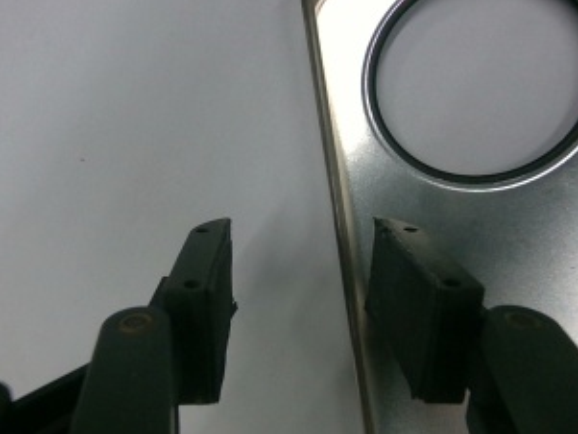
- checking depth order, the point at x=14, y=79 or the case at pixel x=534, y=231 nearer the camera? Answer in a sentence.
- The case at pixel x=534, y=231 is in front.
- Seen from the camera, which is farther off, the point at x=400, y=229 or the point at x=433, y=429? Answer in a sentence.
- The point at x=433, y=429 is the farther one.
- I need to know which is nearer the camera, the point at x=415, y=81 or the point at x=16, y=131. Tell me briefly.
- Closer: the point at x=415, y=81
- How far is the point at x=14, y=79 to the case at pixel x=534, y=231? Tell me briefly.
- roughly 0.176 metres
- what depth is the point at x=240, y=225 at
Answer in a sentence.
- It's 0.127 metres away.
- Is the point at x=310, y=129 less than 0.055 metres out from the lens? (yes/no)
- no
